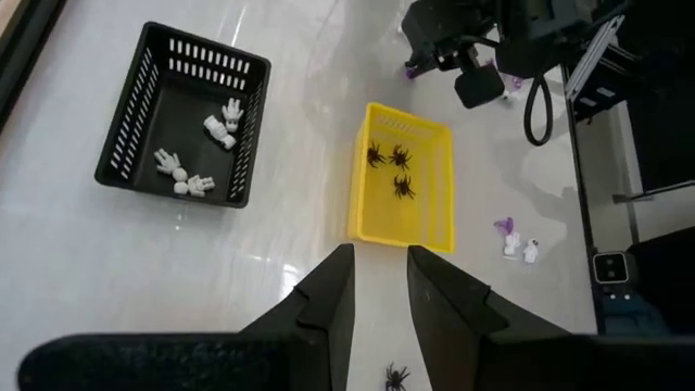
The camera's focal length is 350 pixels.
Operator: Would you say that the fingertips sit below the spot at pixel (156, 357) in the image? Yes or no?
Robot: No.
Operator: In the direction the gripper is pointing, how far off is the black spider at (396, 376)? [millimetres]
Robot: Moving straight along its axis, the tool tip reaches the level of the black spider at (396, 376) after 184 mm.
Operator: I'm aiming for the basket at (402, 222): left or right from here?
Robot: Compared with the jaws, the basket at (402, 222) is off to the right.
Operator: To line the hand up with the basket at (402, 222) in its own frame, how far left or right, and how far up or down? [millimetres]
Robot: The alignment correction needed for the basket at (402, 222) in the gripper's own frame is 50 mm right and 112 mm down.
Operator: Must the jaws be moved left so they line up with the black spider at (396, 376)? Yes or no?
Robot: no
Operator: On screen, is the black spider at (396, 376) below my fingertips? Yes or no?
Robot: Yes.
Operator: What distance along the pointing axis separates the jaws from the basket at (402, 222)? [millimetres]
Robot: The approach-axis offset between the TCP and the basket at (402, 222) is 286 mm.
